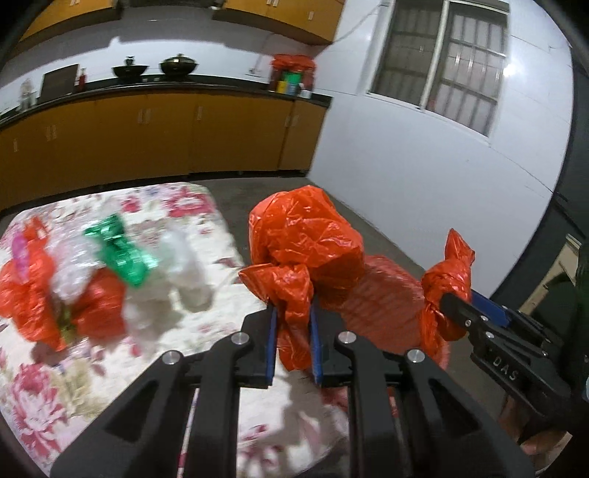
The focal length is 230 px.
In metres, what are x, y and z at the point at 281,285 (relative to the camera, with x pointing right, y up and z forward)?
(-0.005, -0.019, 0.091)

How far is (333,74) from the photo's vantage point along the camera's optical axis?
1683 mm

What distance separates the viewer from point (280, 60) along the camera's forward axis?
5.522ft

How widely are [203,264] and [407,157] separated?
151.8 cm

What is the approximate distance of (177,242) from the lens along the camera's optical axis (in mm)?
231

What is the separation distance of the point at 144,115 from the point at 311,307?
1670 mm

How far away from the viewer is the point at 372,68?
4.677 feet

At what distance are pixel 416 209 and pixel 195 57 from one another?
2.226 metres

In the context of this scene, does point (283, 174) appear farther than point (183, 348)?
Yes

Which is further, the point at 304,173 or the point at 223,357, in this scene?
the point at 304,173

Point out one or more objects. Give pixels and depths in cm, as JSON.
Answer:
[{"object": "crinkled orange plastic trash bag", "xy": [309, 243], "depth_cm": 10.2}, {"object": "floral red-and-white cloth", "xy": [177, 210], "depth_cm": 39.7}]

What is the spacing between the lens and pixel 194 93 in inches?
47.73

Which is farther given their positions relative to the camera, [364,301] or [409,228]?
[409,228]

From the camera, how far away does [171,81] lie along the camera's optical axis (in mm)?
1229

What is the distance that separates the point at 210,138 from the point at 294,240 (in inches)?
67.29

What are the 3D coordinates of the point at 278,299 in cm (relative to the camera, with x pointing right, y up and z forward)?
(-0.6, -2.5, 9.3)

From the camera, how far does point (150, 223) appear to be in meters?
0.345

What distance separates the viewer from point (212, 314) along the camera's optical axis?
0.243 m
